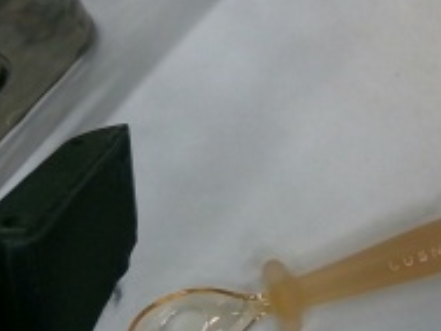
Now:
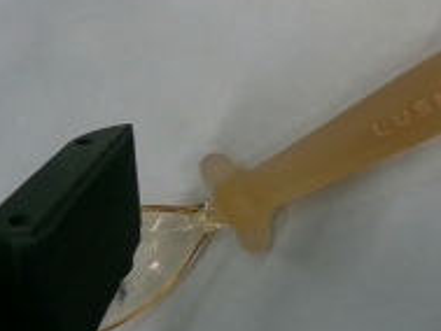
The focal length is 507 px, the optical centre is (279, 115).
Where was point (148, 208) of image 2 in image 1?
[214, 291]
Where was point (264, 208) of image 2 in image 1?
[300, 307]
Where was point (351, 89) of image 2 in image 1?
[372, 233]
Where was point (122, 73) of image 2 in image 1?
[216, 189]
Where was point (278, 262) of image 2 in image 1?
out of view
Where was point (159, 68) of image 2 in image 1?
[243, 192]
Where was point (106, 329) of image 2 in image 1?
out of view
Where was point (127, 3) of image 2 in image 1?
[231, 142]
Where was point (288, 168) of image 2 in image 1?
[321, 281]
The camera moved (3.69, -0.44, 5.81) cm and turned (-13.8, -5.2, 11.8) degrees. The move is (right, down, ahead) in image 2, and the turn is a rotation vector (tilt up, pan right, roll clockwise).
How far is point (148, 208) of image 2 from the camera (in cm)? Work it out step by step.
In image 1: (214, 291)
Lens distortion: small
Without the rotation = (214, 291) rotated by (13.8, 5.2, -11.8) degrees = (285, 167)
Disparity in x = 285 - 148 = 137 px
Pixels from centre = 285 - 279 = 6 px
Depth = (focal length · move right - pixels from centre · move ahead) / disparity = (507 · 3.69 - 6 · 5.81) / 137 = (1870.83 - 34.86) / 137 = 1835.97 / 137 = 13.4 cm
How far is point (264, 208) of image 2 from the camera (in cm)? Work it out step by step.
In image 1: (300, 307)
Lens distortion: small
Without the rotation = (300, 307) rotated by (13.8, 5.2, -11.8) degrees = (369, 166)
Disparity in x = 369 - 264 = 105 px
Pixels from centre = 369 - 279 = 90 px
Depth = (focal length · move right - pixels from centre · move ahead) / disparity = (507 · 3.69 - 90 · 5.81) / 105 = (1870.83 - 522.9) / 105 = 1347.93 / 105 = 12.8 cm
